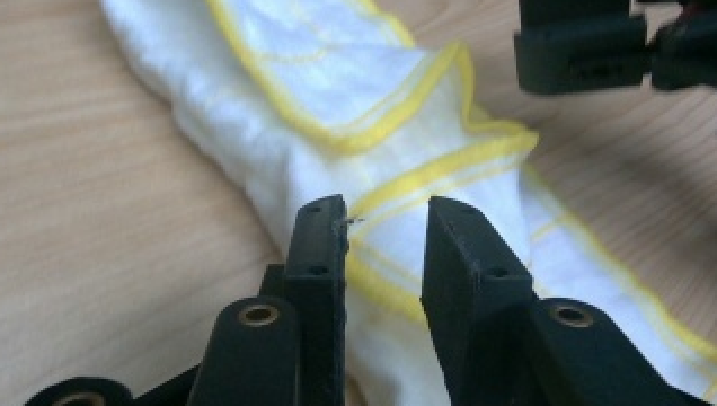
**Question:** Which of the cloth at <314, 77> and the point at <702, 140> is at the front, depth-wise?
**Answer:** The cloth at <314, 77>.

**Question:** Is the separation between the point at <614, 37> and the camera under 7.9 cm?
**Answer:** Nope.

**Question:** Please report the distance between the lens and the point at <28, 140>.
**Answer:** About 16.0 cm.

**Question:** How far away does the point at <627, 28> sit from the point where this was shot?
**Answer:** About 15.6 cm.

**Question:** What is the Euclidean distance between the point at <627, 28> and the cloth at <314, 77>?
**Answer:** About 10.3 cm.

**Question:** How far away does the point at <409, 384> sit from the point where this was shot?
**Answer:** About 12.2 cm.

